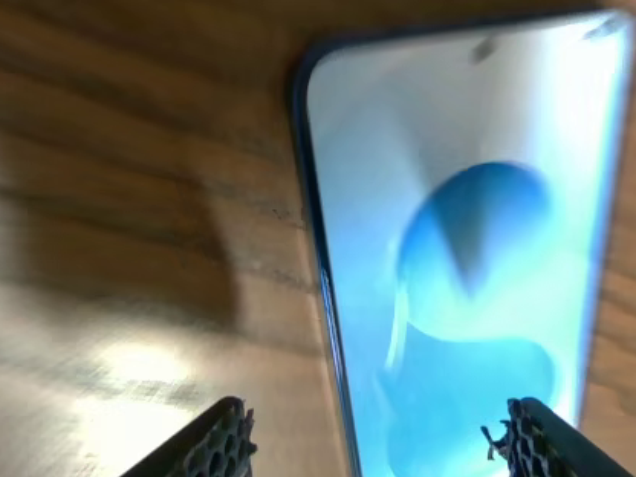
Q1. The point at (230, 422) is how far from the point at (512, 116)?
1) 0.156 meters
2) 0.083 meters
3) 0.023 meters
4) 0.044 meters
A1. 2)

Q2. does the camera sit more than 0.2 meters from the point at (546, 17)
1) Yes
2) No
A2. 2)

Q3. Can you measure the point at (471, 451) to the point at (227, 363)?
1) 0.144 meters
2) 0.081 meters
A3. 2)

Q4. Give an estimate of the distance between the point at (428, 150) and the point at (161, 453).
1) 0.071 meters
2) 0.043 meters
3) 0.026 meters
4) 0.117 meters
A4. 1)

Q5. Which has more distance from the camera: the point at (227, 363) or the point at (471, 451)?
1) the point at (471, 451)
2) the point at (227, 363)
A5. 1)

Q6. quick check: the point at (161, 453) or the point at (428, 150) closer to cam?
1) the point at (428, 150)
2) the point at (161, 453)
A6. 2)

